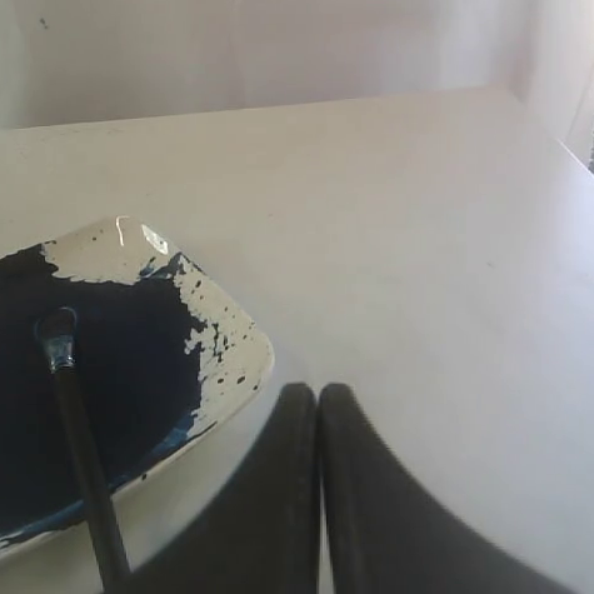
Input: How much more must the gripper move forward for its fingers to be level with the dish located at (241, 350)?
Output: Approx. 21.1 centimeters.
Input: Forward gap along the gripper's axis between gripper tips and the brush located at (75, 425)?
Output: Close to 18.0 centimeters.
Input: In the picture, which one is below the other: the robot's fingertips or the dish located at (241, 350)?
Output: In the picture, the robot's fingertips are below the dish located at (241, 350).
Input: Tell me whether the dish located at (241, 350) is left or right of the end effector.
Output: For the dish located at (241, 350), it's left.
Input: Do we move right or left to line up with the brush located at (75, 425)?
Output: For the brush located at (75, 425), it's left.
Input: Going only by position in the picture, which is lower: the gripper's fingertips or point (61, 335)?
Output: The gripper's fingertips are lower in the picture.
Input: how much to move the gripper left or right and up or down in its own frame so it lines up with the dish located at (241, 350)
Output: To line the gripper up with the dish located at (241, 350) in its own frame, it should move 3.5 centimeters left and 9.3 centimeters down.
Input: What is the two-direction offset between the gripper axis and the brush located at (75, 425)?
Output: It's 12.2 centimeters left and 12.1 centimeters down in the gripper's frame.
